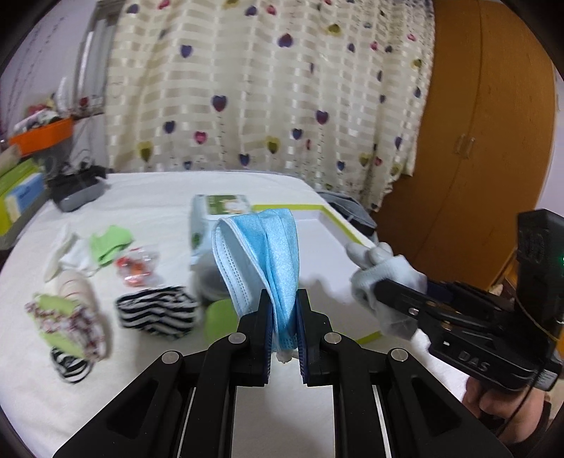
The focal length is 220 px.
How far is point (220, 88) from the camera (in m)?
0.590
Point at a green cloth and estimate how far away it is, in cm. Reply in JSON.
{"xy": [104, 247], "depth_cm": 23.6}
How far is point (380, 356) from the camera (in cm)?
6.9
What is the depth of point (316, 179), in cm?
98.2
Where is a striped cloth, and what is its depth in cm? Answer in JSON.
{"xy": [167, 312], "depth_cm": 18.3}
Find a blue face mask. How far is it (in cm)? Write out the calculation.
Location: (255, 247)
Edges: (226, 285), (298, 277)
Apparent span = sqrt((298 - 226)**2 + (285 - 277)**2) = 72 px
True span ~ 4.1 cm
Distance from the camera = focal length * true span / apparent span = 220 * 4.1 / 72 = 12.5 cm
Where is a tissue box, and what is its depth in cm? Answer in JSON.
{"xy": [208, 209], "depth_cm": 27.9}
